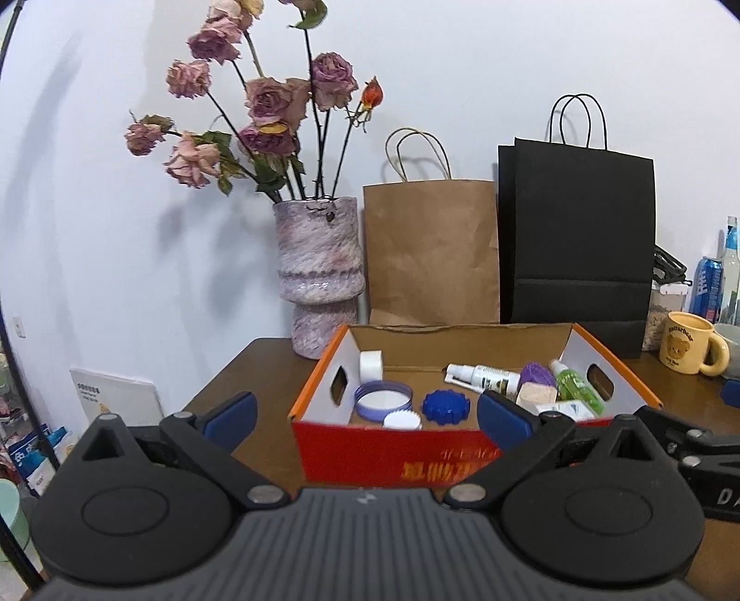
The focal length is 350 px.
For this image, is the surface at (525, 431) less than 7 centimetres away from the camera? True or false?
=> False.
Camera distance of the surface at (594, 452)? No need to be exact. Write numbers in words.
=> Seven centimetres.
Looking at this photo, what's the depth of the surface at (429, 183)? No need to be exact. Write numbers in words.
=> Forty-nine centimetres.
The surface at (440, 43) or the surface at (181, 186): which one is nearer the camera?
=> The surface at (440, 43).
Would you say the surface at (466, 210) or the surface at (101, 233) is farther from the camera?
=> The surface at (101, 233).
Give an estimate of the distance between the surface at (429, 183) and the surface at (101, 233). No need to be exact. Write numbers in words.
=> Seventy-six centimetres.
